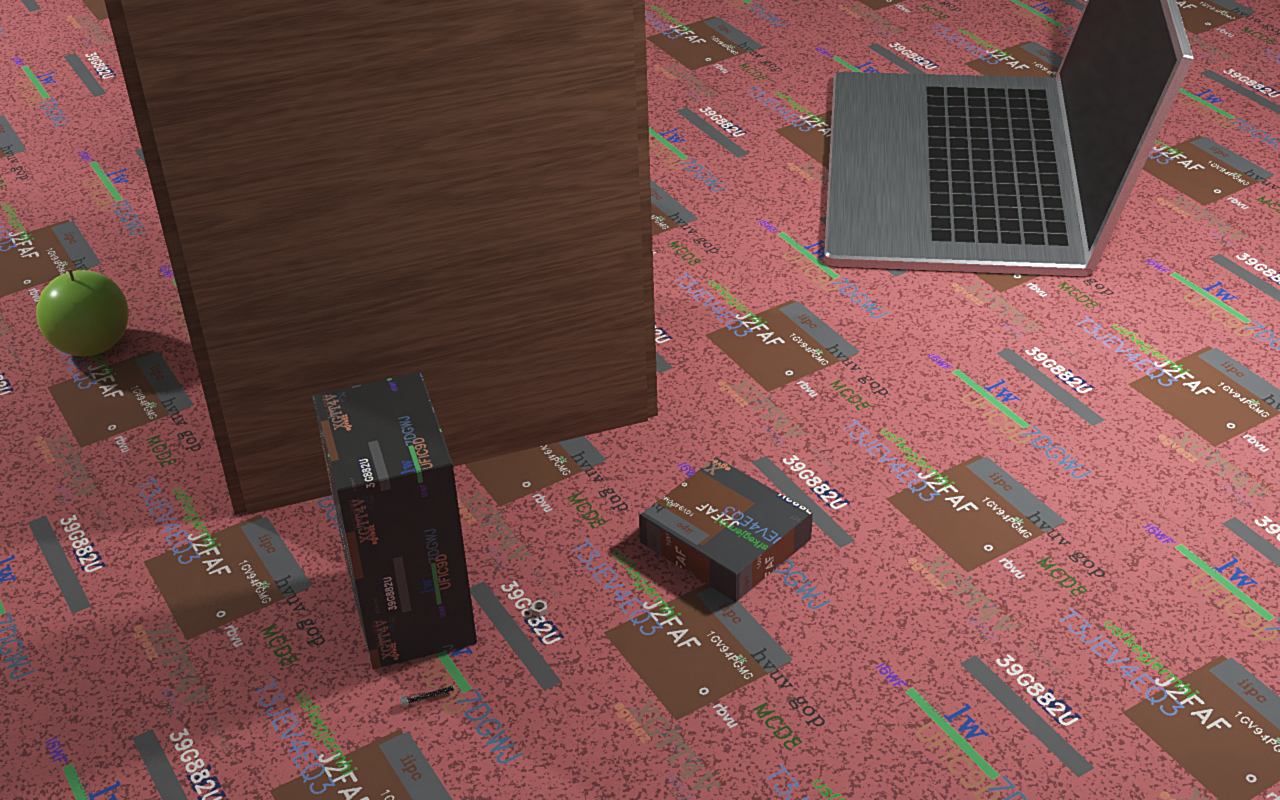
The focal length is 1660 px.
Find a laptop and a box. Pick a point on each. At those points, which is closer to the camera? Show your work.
Laptop: pixel (1003, 153), depth ≈ 148.4 cm
Box: pixel (725, 528), depth ≈ 110.1 cm
Comparison: 110.1 < 148.4
Closer: box
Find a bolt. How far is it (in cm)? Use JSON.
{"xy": [424, 696], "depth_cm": 102.5}
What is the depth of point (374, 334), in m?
1.11
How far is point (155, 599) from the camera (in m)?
1.10
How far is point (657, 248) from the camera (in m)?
1.41
